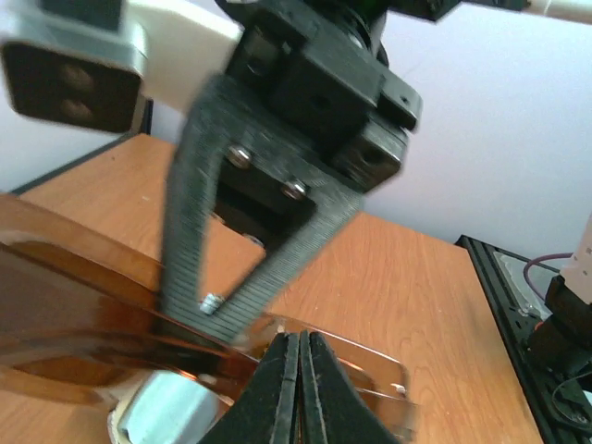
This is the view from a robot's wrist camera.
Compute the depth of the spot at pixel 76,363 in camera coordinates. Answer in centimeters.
8.7 cm

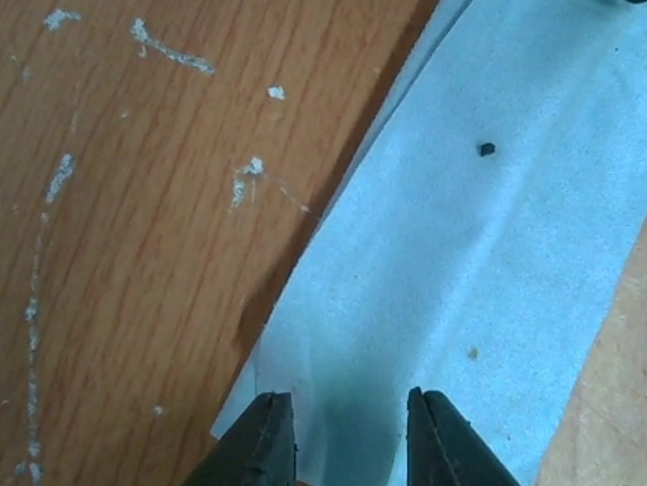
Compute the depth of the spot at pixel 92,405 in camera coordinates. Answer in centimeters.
11.5 cm

